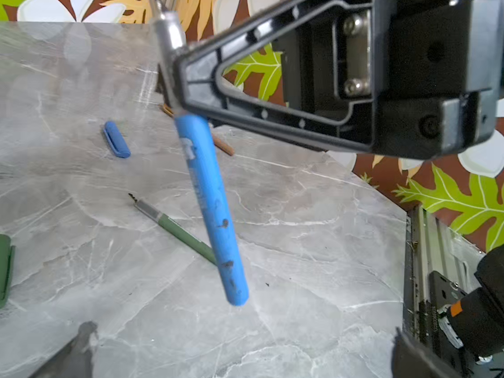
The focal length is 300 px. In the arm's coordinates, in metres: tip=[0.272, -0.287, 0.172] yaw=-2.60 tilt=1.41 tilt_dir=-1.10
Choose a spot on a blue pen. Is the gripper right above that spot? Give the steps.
Blue pen: at (193, 128)
Spot straight below the gripper: below the image
Offset right in the image ≈ -0.033 m
Offset up in the image ≈ 0.050 m
Image right, in the arm's axes = (cos(yaw), sin(yaw)) = (cos(-2.60), sin(-2.60)) = (-0.857, -0.516)
Image up, in the arm's axes = (-sin(yaw), cos(yaw)) = (0.516, -0.857)
Move = offset right × image right + offset up × image up = -0.033 × (-0.857, -0.516) + 0.050 × (0.516, -0.857) = (0.054, -0.026) m
New position = tip + move = (0.272, -0.287) + (0.054, -0.026) = (0.326, -0.313) m
Length of the move = √(0.054² + (-0.026)²) = 0.060 m
Lined up (within 0.02 m)? 0.060 ≥ 0.02, so no
